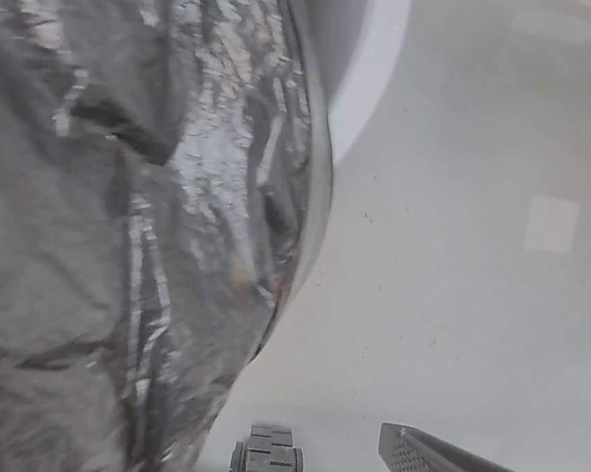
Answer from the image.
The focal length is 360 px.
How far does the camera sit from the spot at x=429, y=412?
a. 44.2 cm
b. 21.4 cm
a
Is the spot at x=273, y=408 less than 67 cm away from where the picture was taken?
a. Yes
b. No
a
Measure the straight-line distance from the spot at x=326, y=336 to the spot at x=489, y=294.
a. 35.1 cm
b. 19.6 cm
b
